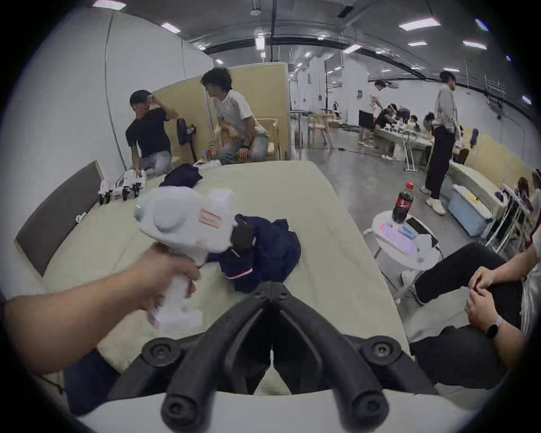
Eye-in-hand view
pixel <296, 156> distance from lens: 2.64 metres.
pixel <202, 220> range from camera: 0.19 metres.
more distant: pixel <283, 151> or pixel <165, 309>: Pixel <283, 151>.
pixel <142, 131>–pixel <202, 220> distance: 1.66 metres.
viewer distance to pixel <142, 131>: 1.07 metres.
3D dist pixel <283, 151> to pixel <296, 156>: 0.93 metres.
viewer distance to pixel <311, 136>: 3.15 metres.
